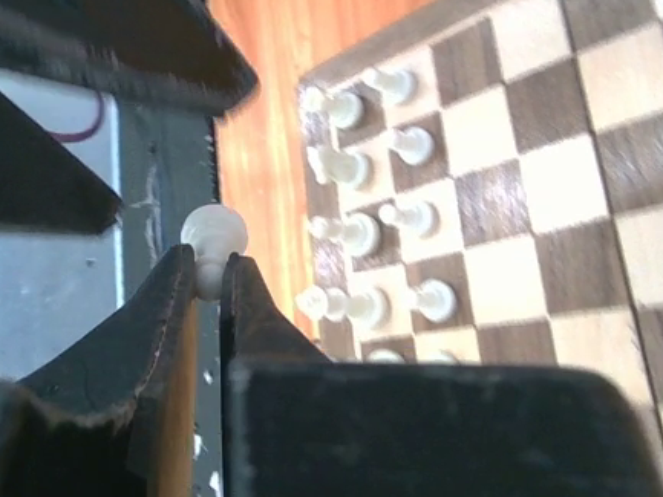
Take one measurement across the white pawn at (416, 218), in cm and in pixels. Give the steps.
True size: about 2.6 cm
Edge pixels: (380, 218), (437, 218)
Apparent size = 437 - 380 = 57 px
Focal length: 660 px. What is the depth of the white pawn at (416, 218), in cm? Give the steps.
Depth = focal length * true size / apparent size = 660 * 2.6 / 57 = 30.1 cm
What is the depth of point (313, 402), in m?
0.033
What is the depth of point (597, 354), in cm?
22.0
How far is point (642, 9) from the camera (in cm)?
22.3
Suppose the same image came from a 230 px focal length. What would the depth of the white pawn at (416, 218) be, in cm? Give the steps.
Depth = focal length * true size / apparent size = 230 * 2.6 / 57 = 10.5 cm
